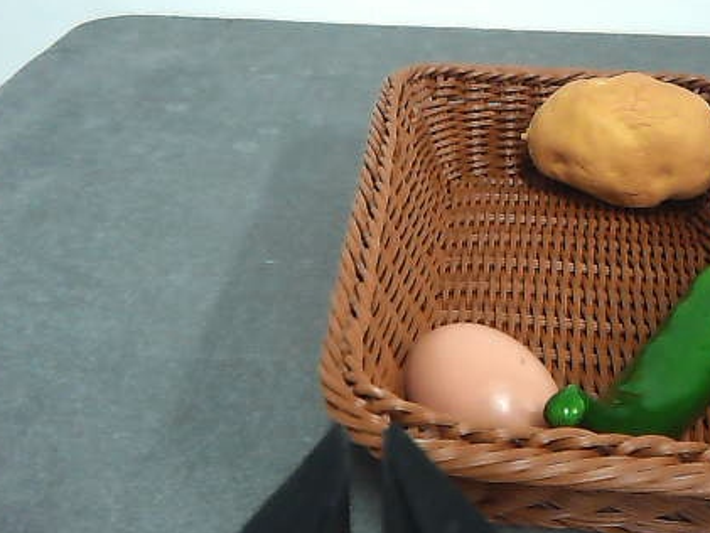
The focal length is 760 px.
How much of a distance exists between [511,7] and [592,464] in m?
0.594

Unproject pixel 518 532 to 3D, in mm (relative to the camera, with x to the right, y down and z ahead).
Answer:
(53, 86, 248)

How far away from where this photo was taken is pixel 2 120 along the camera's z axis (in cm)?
50.9

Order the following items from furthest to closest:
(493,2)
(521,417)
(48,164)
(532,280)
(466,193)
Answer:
(493,2), (48,164), (466,193), (532,280), (521,417)

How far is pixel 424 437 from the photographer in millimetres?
204

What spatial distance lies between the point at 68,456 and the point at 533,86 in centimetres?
30.5

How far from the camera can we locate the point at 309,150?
0.483 meters

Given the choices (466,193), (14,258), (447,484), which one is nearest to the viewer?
(447,484)

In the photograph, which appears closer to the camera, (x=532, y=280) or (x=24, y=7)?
(x=532, y=280)

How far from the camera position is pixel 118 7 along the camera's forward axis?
712 mm

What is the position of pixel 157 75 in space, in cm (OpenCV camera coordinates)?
(-15.2, -14.8, 59.5)

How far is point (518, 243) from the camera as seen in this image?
377mm

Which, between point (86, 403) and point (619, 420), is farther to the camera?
point (86, 403)

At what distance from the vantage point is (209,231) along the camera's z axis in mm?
399

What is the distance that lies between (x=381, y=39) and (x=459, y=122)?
0.277 metres

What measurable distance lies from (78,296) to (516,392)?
210 mm

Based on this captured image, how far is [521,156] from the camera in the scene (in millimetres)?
434

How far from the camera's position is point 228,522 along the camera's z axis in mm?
249

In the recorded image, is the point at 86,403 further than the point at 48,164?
No

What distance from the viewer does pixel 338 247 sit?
388mm

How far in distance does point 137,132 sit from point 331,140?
0.126m

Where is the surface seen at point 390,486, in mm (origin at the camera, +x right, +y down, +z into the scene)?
(5, 29, 102)

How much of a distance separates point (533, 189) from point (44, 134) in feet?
1.014
